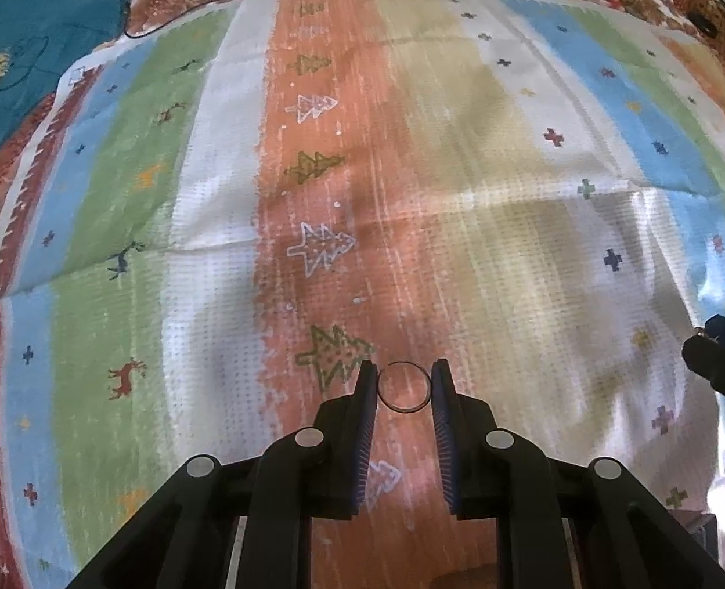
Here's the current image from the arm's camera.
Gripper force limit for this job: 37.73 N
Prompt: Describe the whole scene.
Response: A striped cloth with bands of blue, green, white, orange and tan fills most of the view, printed with trees, deer-like animals and small crosses. The black jaws of a gripper reach in from the bottom with a thin ring between their tips. Some blue-green material shows in the top left corner.

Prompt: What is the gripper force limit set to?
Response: 37.73 N

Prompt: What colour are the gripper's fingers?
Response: The gripper's fingers are black.

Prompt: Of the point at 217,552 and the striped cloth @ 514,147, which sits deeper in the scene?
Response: striped cloth @ 514,147

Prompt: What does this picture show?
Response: A black two-fingered gripper holds a thin ring above a colourful striped cloth printed with small trees, animals and crosses.

